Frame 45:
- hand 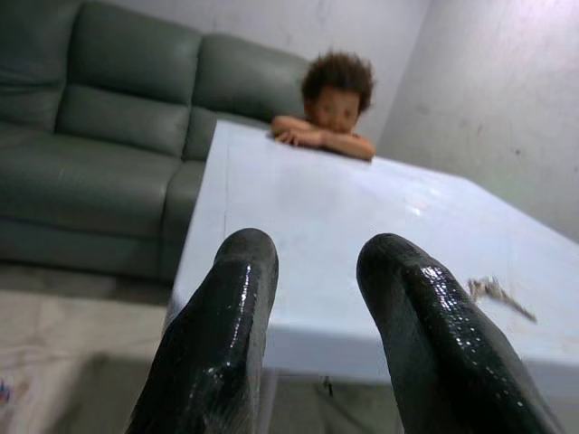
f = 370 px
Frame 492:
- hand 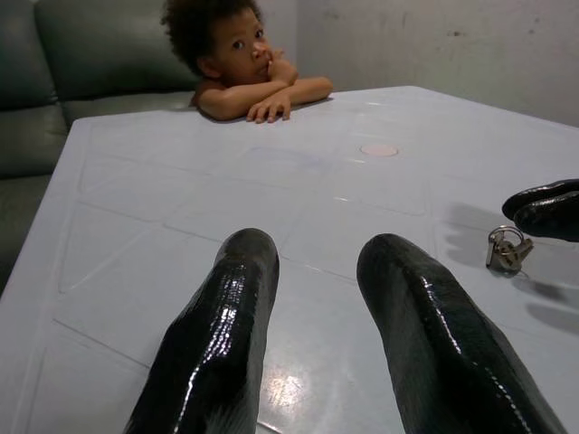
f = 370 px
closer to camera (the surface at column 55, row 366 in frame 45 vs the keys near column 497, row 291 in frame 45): The keys near column 497, row 291 in frame 45
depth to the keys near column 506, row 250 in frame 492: 0.26 m
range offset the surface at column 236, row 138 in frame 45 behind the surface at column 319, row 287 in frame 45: 0.49 m
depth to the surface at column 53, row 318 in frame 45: 1.04 m
